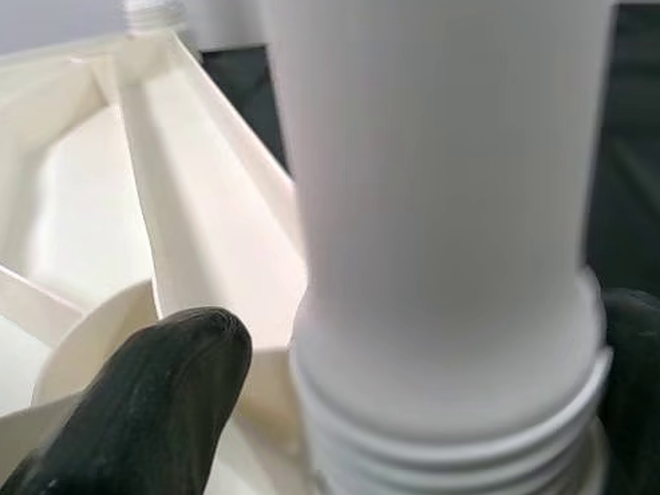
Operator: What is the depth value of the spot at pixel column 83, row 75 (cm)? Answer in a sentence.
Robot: Along the camera's viewing axis, the spot at pixel column 83, row 75 is 30.9 cm out.
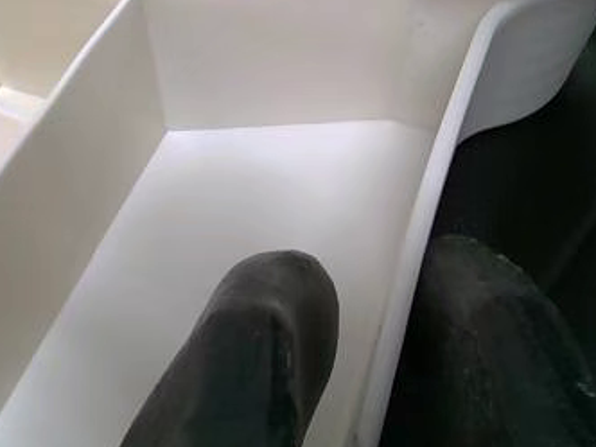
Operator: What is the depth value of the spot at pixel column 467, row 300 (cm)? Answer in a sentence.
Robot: Along the camera's viewing axis, the spot at pixel column 467, row 300 is 7.7 cm out.
